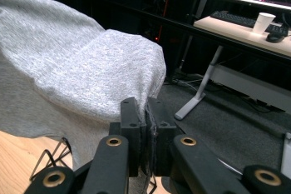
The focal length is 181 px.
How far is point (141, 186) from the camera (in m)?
0.097
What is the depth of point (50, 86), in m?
0.153
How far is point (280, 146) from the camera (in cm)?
137.6
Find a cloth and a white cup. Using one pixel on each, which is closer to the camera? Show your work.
Cloth: pixel (70, 75), depth ≈ 16.7 cm
White cup: pixel (263, 21), depth ≈ 96.0 cm
Compare the depths: 16.7 < 96.0
Closer to the camera: cloth
